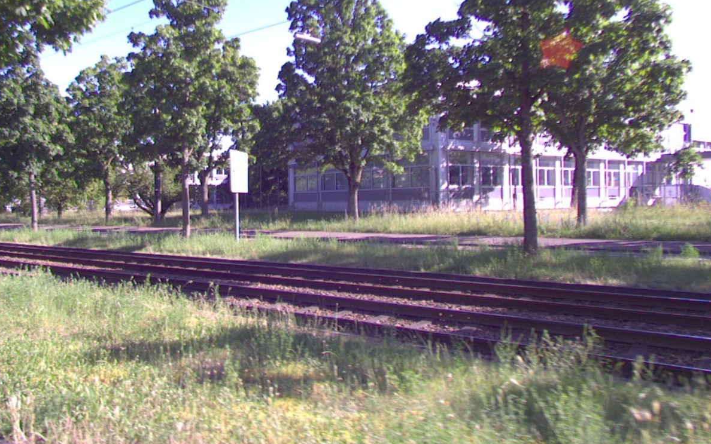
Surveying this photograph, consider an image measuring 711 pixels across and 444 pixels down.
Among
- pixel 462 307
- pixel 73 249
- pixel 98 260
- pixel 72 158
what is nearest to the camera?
pixel 462 307

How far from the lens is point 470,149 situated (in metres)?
43.2

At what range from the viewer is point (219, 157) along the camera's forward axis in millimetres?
39558

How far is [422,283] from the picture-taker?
12.5 m

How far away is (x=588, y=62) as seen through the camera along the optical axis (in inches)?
571

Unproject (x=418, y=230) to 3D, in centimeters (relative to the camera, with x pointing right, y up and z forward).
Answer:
(286, -40, 2894)

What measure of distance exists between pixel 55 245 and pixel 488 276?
59.2 feet

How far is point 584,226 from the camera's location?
85.2 feet

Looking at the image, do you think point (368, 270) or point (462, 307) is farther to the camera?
point (368, 270)

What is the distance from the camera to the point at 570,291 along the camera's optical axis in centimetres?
1100

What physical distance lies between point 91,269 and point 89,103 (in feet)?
103

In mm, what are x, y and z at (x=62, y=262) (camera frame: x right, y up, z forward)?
(-9114, -1246, 17616)

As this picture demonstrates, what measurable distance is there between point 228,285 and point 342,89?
21524 millimetres

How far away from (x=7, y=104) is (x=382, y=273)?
20.6 metres

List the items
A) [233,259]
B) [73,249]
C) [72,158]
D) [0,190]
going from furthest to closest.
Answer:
[0,190] → [72,158] → [73,249] → [233,259]

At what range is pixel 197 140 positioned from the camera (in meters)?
19.4

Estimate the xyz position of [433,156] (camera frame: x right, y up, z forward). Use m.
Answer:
(5.16, 4.36, 41.82)

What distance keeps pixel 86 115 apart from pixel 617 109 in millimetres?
38476

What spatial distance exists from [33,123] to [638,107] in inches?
1038

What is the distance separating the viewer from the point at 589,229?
25.8m

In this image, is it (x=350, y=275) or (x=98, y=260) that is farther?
(x=98, y=260)

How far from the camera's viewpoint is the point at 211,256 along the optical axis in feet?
59.0

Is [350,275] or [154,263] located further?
[154,263]
